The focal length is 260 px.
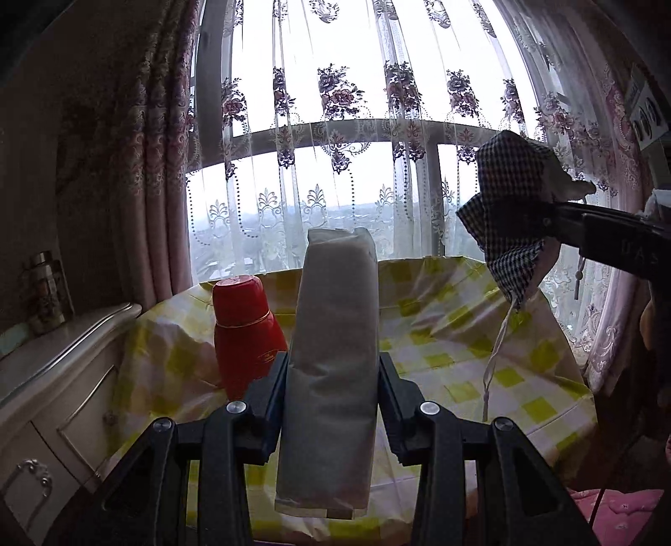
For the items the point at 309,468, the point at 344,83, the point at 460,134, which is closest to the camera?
the point at 309,468

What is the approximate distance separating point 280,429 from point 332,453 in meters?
0.021

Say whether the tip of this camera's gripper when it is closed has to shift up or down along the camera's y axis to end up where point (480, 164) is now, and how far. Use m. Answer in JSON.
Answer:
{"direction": "up", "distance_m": 0.113}

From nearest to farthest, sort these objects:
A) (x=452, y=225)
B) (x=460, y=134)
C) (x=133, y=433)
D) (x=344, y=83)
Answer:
1. (x=133, y=433)
2. (x=344, y=83)
3. (x=460, y=134)
4. (x=452, y=225)

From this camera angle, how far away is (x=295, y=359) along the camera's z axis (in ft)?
0.324

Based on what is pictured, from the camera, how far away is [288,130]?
24.81 inches

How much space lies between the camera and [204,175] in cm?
66.6

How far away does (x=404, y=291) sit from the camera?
0.717 m

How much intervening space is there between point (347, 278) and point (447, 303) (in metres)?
0.610

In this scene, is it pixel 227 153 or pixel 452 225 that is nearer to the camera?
pixel 227 153

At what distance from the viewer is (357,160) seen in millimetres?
673

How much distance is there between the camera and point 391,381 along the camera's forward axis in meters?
0.092

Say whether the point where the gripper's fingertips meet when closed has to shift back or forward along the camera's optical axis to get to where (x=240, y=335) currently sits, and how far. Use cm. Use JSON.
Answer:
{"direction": "forward", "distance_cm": 24.5}

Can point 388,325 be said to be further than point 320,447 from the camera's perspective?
Yes

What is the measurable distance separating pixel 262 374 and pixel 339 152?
0.605 meters

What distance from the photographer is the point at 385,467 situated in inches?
11.10

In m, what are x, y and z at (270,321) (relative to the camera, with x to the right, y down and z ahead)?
(-0.099, 0.052, 0.411)

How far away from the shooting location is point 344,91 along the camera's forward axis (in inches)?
22.53

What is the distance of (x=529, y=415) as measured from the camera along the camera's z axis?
29.6 centimetres

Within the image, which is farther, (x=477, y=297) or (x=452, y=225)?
(x=452, y=225)

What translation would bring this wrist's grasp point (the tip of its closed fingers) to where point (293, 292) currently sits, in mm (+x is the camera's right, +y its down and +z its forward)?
(-103, -26, 577)

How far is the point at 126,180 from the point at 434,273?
0.834 m

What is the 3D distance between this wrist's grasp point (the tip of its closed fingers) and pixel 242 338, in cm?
28.3

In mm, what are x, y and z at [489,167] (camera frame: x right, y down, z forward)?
(97, -74, 123)

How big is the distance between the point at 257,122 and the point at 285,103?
0.102 metres

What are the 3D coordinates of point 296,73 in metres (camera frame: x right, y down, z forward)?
(-0.105, -0.653, 0.574)

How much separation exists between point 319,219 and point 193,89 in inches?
26.80
